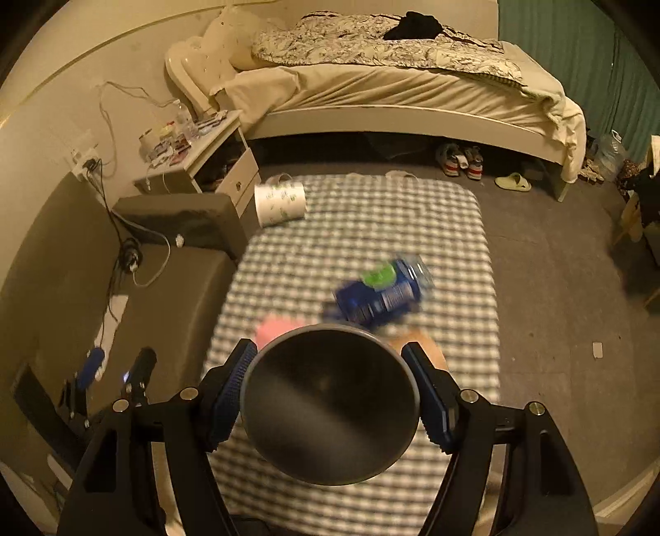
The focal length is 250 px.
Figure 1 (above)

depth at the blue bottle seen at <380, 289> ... 272 mm.
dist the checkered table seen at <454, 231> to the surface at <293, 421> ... 372 mm.
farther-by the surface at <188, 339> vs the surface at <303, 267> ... 201 mm.
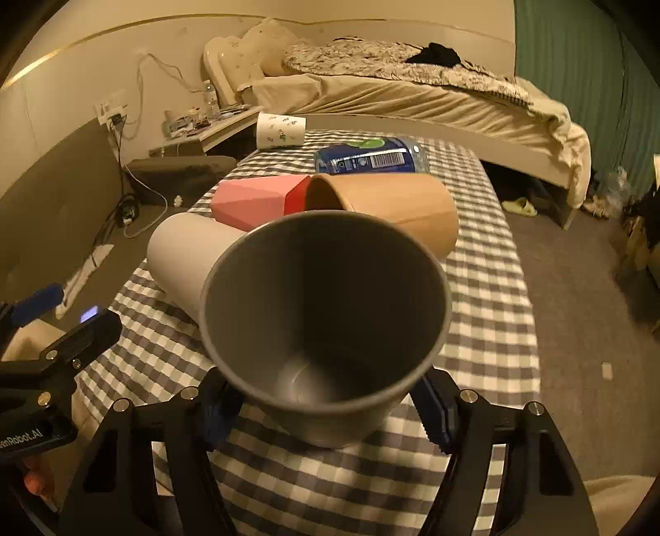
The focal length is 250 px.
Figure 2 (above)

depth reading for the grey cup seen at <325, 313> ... 122 mm.
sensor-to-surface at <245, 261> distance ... 87 mm.
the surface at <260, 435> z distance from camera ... 124 mm.
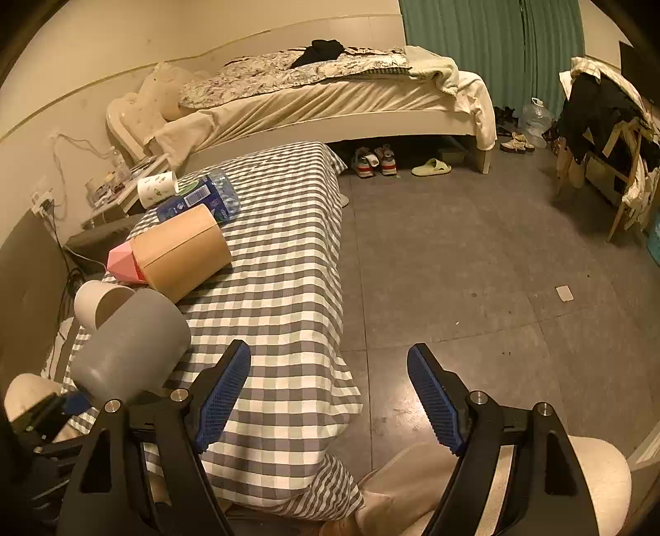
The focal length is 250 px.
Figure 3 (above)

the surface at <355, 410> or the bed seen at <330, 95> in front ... The surface at <355, 410>.
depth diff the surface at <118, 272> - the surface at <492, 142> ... -776 mm.
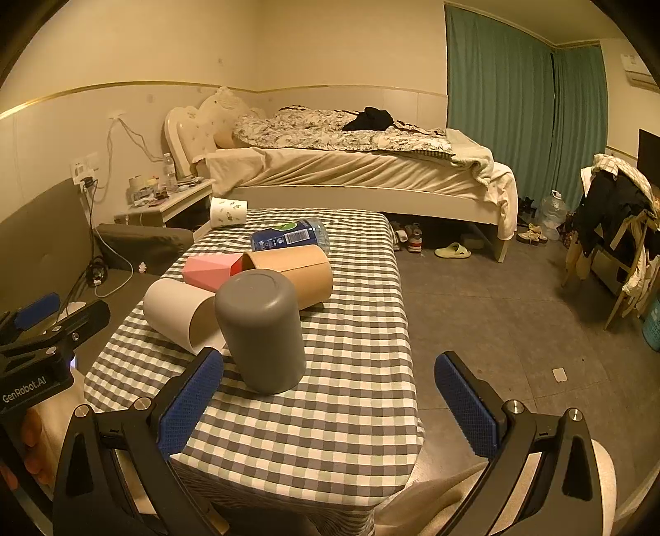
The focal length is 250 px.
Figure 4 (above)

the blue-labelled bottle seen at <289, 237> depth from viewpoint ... 354 mm.
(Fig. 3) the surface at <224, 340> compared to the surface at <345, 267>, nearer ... The surface at <224, 340>.
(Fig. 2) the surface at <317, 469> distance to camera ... 110 mm.
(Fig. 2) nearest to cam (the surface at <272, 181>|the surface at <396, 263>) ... The surface at <396, 263>.
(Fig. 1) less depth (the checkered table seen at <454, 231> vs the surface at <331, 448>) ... The surface at <331, 448>.
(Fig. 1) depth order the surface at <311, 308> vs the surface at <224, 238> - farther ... The surface at <224, 238>.
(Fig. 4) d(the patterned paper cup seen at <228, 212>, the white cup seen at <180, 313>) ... 337 mm.
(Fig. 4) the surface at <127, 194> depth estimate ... 973 mm.
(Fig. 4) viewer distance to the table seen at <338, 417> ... 198 mm.
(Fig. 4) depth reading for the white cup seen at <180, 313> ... 217 mm.
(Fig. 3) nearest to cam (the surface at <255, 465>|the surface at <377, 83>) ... The surface at <255, 465>.
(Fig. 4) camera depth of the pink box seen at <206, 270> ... 300 mm.
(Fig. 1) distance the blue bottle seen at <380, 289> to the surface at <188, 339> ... 543 mm.
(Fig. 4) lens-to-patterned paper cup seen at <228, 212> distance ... 498 mm.
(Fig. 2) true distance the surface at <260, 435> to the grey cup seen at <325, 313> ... 85 mm.
